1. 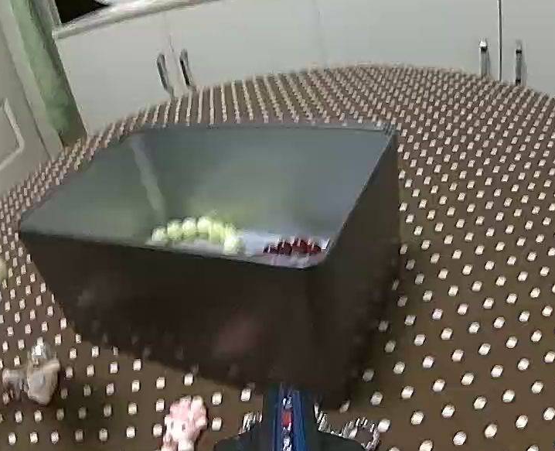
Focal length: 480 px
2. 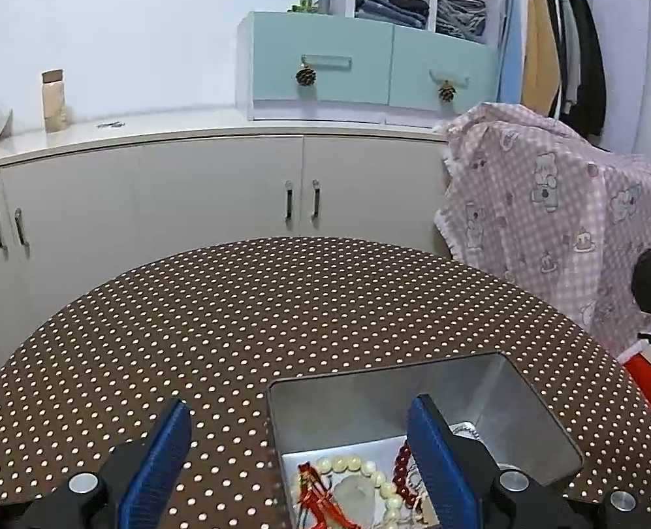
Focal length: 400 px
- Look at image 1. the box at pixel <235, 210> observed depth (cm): 25.1
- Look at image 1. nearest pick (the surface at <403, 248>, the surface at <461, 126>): surface at <403, 248>
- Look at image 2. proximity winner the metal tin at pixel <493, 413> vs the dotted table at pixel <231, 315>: metal tin
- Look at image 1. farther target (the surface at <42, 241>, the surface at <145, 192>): surface at <145, 192>
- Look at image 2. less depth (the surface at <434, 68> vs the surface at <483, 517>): surface at <483, 517>
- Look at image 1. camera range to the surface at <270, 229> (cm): 24.8
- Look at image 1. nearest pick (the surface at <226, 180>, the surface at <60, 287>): surface at <60, 287>
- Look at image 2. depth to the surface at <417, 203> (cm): 109.1
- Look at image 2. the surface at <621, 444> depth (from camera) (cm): 22.9
